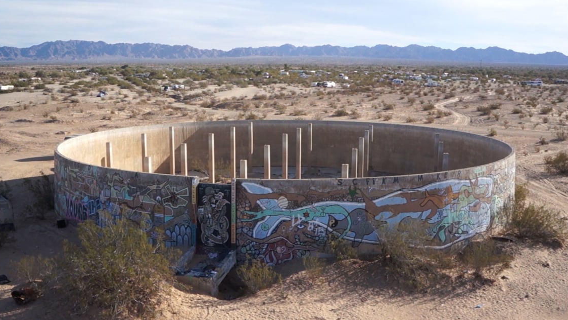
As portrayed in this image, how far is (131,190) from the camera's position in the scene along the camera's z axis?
477 inches

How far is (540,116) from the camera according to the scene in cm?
3564

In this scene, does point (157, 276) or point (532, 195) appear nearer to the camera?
point (157, 276)

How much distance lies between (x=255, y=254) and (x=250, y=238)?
0.37 m

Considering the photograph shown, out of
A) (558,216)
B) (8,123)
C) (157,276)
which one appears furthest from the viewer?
(8,123)

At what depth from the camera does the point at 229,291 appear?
11.2m

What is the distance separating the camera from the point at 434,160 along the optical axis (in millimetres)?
18421

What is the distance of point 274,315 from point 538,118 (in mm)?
30408

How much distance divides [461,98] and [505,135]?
18.9 m

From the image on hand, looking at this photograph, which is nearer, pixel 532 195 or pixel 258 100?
pixel 532 195

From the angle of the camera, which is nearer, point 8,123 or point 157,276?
point 157,276

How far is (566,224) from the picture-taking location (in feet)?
47.0

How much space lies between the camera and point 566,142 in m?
26.5

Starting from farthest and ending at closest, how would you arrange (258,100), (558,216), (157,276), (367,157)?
(258,100) → (367,157) → (558,216) → (157,276)

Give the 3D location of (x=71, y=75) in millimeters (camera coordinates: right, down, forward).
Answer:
(-27128, -10805, 69412)

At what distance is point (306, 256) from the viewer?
11.2 metres

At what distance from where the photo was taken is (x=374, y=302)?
9.93 metres

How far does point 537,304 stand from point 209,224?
656 cm

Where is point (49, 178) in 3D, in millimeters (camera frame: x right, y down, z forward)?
(-7854, 634, 18202)

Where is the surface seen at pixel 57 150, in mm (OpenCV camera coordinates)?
(-6082, -264, 14597)

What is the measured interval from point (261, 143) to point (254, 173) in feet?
4.36

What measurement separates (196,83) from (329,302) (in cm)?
5167

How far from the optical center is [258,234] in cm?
1131
